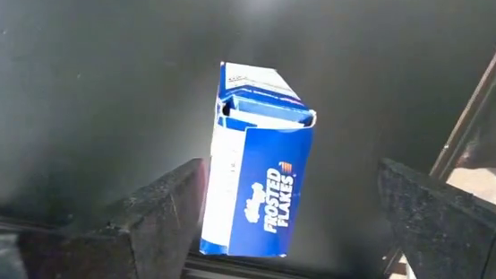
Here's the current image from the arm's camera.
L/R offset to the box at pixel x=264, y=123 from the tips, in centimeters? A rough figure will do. left by 1
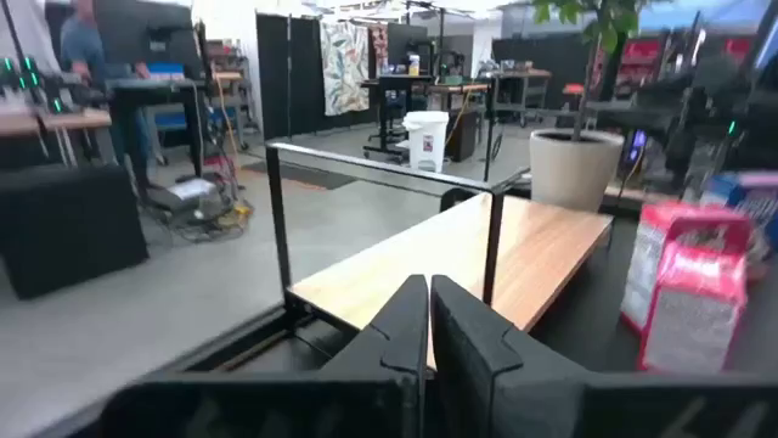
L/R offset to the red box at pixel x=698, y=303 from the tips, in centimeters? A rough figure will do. right by 23
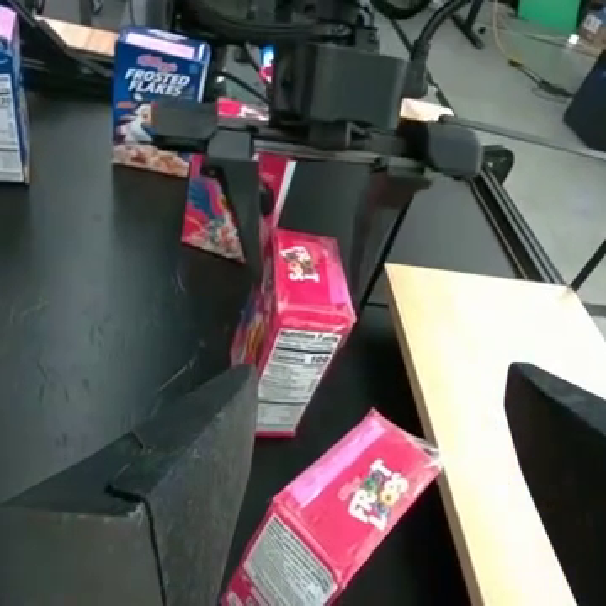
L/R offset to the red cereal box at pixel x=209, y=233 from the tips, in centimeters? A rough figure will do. left by 13
